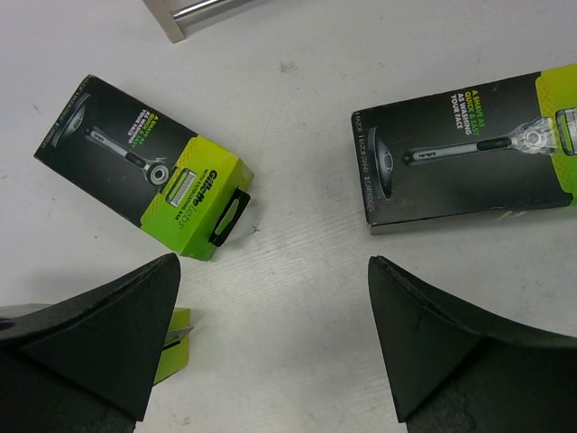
If the end effector travels 100mm straight along where it's pointed, does it stop short of the black-and-lime box @ (171, 180)?

Yes

Give the horizontal offset in the image from the fingertips to the black-and-lime box @ (171, 180). In mm, please. Tell me briefly.

Should be 97mm to the left.

